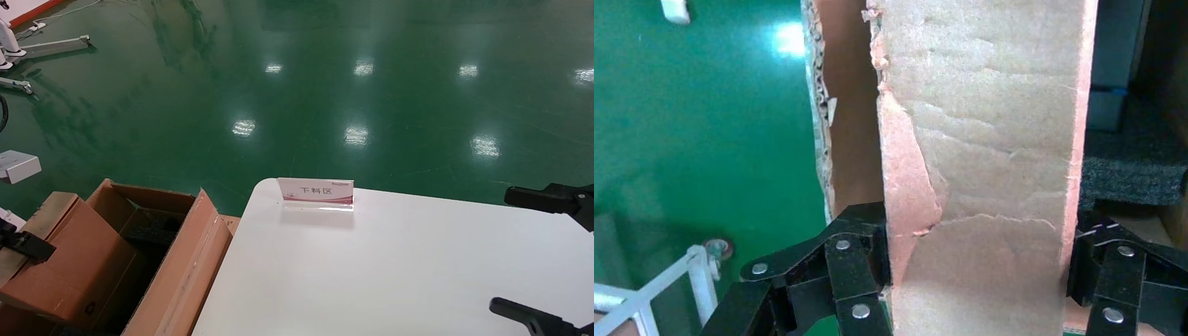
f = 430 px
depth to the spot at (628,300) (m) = 1.24
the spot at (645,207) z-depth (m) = 1.77
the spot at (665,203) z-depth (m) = 1.72
